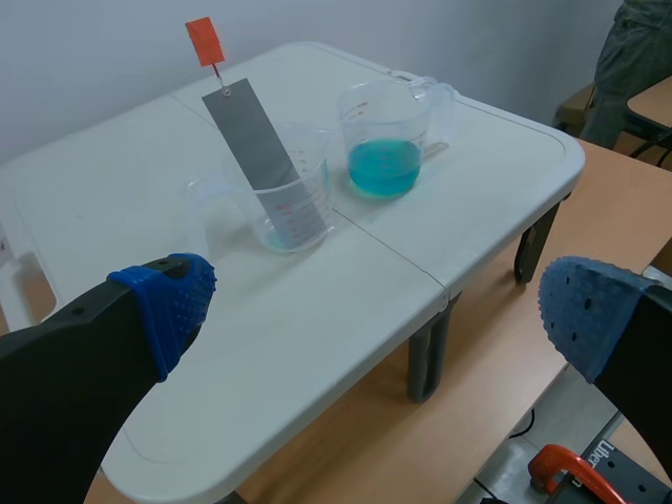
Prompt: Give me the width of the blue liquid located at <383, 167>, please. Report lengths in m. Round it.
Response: Looks like 0.07 meters.

